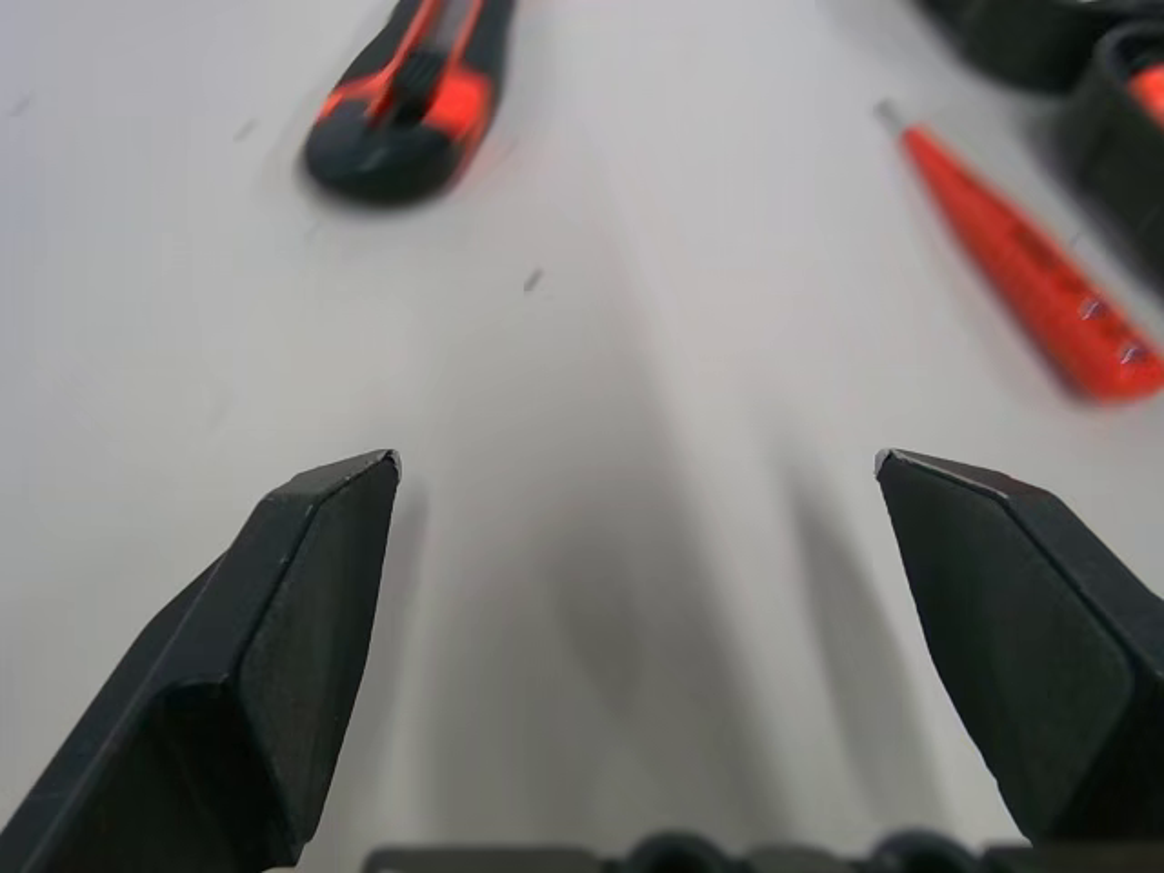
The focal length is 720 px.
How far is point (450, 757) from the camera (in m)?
0.104
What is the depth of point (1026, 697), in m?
0.069
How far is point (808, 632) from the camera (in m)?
0.116
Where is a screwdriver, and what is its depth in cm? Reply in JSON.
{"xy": [1081, 331], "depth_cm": 14.6}
